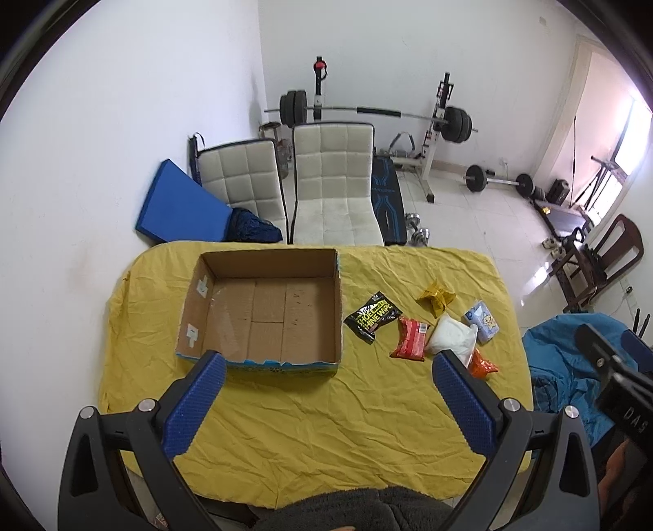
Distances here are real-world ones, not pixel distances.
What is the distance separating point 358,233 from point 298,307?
0.66 metres

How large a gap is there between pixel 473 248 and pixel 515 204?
3.721ft

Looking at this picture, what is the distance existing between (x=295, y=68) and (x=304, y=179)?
1.33 metres

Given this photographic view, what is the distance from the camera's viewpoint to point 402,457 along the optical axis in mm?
373

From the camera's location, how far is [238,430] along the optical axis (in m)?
0.39

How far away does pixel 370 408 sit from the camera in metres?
0.43

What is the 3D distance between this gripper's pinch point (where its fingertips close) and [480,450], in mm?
93

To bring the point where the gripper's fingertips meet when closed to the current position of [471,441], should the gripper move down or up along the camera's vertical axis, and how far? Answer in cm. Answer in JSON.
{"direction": "down", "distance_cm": 2.7}

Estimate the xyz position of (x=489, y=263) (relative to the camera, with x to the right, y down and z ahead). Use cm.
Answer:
(48.1, -3.8, 63.5)

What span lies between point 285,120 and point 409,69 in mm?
1122

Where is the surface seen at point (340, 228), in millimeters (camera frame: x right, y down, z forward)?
(48, -221, 1142)

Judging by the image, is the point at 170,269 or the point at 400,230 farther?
the point at 400,230

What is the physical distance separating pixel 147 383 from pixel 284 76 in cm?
231.2

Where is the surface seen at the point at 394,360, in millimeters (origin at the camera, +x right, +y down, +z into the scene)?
(135, 176, 490)

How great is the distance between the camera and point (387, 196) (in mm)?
1700

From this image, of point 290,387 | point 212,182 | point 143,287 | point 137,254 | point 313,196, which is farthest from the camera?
point 313,196

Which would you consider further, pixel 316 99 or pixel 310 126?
pixel 316 99

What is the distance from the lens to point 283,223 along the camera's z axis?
1.17 m

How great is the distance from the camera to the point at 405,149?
2.04 metres

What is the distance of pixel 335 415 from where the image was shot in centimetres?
42.4

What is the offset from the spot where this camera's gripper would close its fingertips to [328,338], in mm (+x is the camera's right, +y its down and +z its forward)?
(-2, 96, 377)

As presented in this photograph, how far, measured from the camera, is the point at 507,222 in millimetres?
1832

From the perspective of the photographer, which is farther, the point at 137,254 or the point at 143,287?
the point at 137,254

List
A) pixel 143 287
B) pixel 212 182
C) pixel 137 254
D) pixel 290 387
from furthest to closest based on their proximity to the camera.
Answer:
pixel 212 182 → pixel 137 254 → pixel 143 287 → pixel 290 387

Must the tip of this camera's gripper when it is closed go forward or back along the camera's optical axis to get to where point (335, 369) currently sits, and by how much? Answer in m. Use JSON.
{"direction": "forward", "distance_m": 0.314}

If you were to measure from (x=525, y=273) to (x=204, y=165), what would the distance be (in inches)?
87.98

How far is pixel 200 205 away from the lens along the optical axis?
0.90 m
